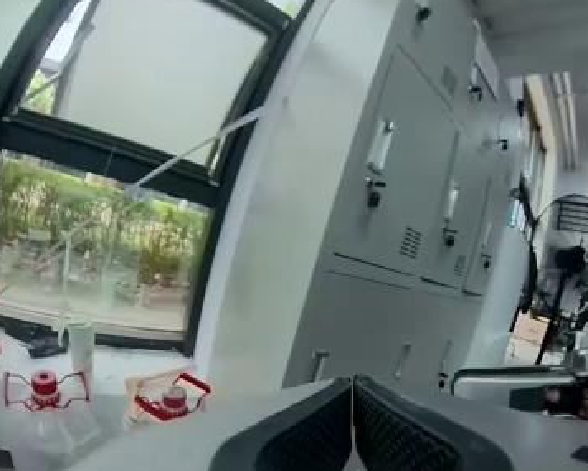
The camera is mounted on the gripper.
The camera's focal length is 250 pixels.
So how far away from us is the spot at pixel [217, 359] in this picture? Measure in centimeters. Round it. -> around 68 cm
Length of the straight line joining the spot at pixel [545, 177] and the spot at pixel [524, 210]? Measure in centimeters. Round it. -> around 196 cm
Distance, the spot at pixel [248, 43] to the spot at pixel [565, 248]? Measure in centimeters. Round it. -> around 205 cm
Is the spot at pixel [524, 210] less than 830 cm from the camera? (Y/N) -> Y
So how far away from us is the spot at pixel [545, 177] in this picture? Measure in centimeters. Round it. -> around 394 cm
